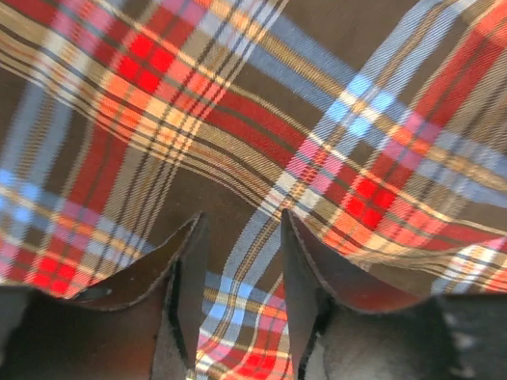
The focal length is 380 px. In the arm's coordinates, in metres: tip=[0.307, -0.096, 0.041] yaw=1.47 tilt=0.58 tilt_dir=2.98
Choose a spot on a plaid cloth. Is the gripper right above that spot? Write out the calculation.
Plaid cloth: pixel (131, 85)
Spot straight below the gripper: (241, 193)
Error right in the picture ~ -0.046 m
Error up in the picture ~ 0.051 m
Picture right, in the arm's axes = (cos(yaw), sin(yaw)) = (cos(1.47), sin(1.47)) = (0.101, 0.995)
Picture up, in the arm's axes = (-sin(yaw), cos(yaw)) = (-0.995, 0.101)
Move = error right * picture right + error up * picture up = -0.046 * (0.101, 0.995) + 0.051 * (-0.995, 0.101) = (-0.055, -0.041) m
Target = tip + move = (0.307, -0.096) + (-0.055, -0.041) = (0.252, -0.137) m
Length of the move = sqrt((-0.055)**2 + (-0.041)**2) = 0.069 m
Lined up (within 0.02 m)? 0.069 >= 0.02, so no
